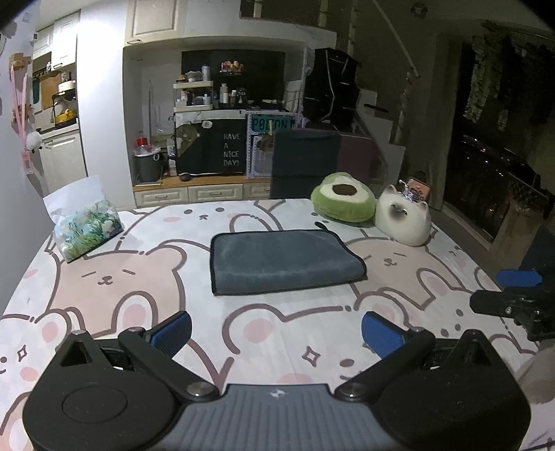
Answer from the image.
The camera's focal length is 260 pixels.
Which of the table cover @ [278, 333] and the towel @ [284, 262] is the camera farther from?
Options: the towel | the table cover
the towel
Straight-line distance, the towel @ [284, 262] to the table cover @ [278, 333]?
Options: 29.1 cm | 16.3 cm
16.3 cm
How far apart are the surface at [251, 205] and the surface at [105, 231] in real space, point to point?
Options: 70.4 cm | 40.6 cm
40.6 cm
